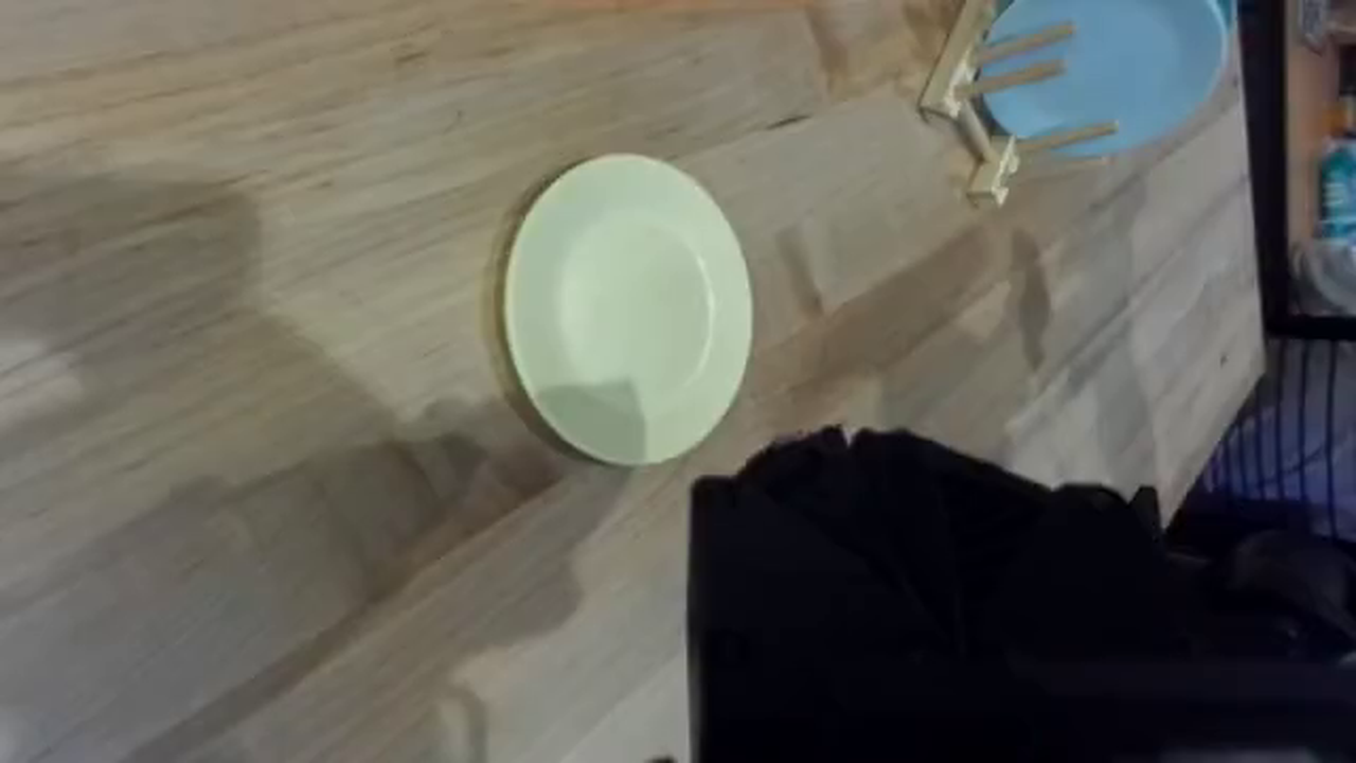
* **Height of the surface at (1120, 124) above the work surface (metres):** 0.07
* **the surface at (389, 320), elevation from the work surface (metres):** 0.00
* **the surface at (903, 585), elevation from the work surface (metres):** 0.17
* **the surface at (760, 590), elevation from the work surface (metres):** 0.16
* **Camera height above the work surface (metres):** 0.23
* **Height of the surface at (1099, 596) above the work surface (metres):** 0.19
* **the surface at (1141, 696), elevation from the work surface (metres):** 0.20
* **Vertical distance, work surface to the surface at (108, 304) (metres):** 0.00
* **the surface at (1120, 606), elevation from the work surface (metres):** 0.19
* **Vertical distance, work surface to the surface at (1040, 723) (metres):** 0.20
